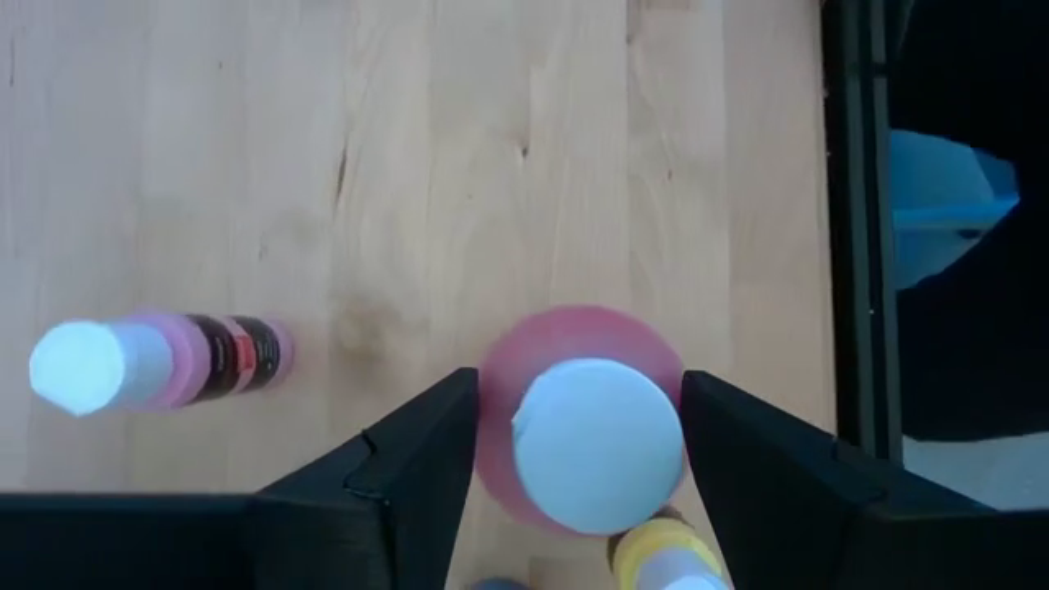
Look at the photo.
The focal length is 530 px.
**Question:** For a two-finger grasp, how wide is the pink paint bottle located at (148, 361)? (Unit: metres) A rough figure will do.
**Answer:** I'd estimate 0.03 metres.

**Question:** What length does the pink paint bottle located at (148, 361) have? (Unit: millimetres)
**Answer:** 100 millimetres or so.

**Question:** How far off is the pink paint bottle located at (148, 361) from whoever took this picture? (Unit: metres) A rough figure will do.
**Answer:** Roughly 0.16 metres from the viewpoint.

